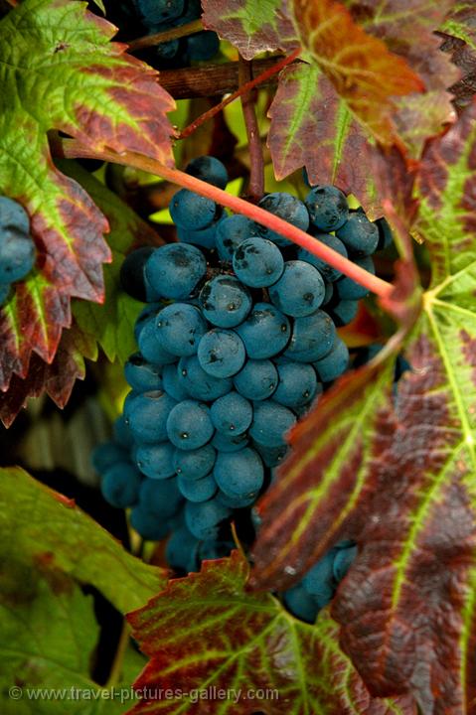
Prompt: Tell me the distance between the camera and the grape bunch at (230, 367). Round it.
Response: 37 centimeters

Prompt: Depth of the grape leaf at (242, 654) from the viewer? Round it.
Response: 40 centimeters

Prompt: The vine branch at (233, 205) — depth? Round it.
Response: 35 centimeters

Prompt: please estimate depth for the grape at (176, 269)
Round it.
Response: 38 centimeters

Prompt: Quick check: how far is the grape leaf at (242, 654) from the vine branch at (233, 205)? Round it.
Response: 14 centimeters

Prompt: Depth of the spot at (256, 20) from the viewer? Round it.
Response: 38 centimeters

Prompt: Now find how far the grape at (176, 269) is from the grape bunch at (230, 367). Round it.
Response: 3 centimeters

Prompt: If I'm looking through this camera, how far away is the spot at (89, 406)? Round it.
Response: 51 centimeters

